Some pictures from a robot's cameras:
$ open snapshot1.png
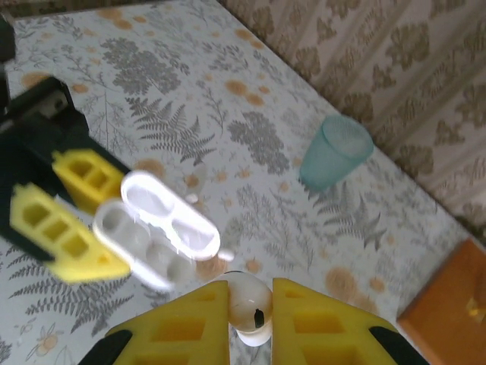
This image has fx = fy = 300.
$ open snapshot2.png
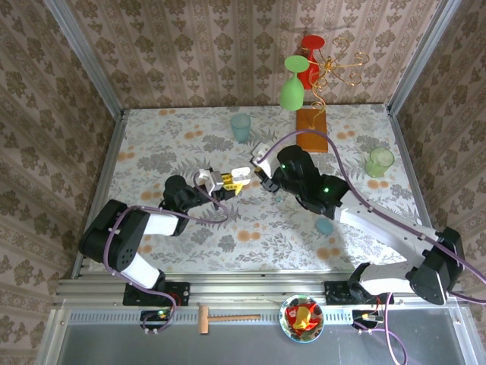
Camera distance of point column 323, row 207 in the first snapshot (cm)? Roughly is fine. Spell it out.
Forty-four centimetres
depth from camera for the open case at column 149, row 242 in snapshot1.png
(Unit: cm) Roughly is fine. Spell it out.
Fifteen centimetres
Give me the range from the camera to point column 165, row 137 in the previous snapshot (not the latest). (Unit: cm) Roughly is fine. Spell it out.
Forty-three centimetres
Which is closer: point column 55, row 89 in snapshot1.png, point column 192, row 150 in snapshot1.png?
Point column 55, row 89 in snapshot1.png
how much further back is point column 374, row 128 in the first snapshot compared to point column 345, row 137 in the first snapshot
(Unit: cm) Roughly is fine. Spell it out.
Fifteen centimetres
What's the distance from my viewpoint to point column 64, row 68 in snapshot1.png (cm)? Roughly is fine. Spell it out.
Forty-five centimetres
